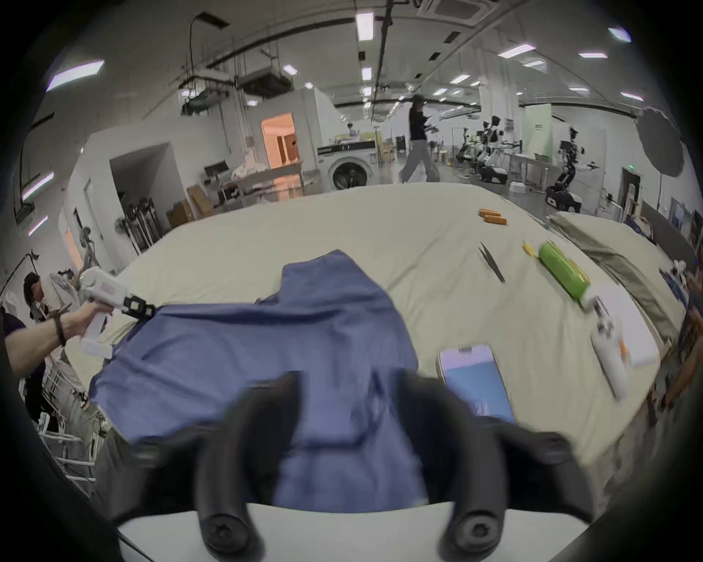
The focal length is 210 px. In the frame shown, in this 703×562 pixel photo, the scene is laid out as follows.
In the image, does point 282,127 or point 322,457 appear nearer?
point 322,457

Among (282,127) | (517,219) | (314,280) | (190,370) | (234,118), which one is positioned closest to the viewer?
(190,370)

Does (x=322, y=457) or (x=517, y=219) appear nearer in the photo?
(x=322, y=457)

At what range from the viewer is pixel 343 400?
0.633 ft

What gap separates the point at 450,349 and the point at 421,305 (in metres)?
0.09

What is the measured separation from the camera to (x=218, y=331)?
0.30 meters

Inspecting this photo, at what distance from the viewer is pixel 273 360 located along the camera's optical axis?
24.9 cm

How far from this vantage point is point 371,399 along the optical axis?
187 millimetres

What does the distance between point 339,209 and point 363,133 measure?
24.196ft

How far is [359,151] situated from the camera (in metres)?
1.76

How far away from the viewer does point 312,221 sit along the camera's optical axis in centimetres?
67.3

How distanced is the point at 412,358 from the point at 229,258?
56.0 centimetres

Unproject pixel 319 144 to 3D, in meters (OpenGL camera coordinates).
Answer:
(-1.031, 4.374, -5.664)

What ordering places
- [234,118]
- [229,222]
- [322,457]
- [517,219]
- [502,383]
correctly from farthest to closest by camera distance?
[234,118]
[229,222]
[517,219]
[502,383]
[322,457]

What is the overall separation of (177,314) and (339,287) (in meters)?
0.36

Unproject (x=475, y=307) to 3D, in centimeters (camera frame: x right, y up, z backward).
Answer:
(18.6, -4.0, -27.7)

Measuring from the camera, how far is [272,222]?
29.05 inches

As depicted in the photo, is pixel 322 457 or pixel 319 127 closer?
pixel 322 457

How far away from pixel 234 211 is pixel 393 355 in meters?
1.24

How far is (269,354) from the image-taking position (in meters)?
0.26

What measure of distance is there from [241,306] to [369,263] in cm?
25.6

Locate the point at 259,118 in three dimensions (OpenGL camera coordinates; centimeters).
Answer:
(-306.2, 538.9, -503.1)

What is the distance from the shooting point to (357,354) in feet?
0.76
